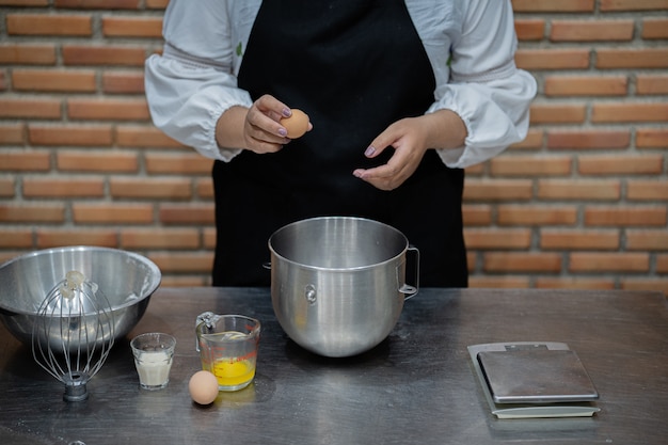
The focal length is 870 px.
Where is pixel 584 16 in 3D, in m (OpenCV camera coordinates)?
(0.63, -0.52, 2.18)

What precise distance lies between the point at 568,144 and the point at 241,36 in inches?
39.8

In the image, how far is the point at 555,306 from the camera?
1.50 meters

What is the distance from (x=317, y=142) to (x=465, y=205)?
80cm

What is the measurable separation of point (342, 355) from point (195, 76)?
683 millimetres

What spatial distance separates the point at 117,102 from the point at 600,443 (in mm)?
1576

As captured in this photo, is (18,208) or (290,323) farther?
(18,208)

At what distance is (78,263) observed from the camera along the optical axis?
141 cm

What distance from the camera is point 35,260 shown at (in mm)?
1388

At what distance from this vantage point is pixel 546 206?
2.32 metres

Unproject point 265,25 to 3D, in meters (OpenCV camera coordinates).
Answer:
(-0.13, -0.37, 1.62)

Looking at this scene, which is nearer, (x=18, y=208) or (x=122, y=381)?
(x=122, y=381)

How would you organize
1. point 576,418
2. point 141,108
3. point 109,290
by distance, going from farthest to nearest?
point 141,108 → point 109,290 → point 576,418

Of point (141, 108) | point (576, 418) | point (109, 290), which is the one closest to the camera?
point (576, 418)

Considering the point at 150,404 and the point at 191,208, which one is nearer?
the point at 150,404

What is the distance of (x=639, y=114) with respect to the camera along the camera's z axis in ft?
7.34

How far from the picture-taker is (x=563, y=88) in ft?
7.31

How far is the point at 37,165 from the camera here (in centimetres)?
229

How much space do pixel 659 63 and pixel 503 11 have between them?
0.73 metres

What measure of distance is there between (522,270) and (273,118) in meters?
1.14

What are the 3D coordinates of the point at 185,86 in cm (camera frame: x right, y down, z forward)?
(-28, -26, 166)

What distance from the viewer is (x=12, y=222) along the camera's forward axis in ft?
7.63

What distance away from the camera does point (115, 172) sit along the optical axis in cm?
230
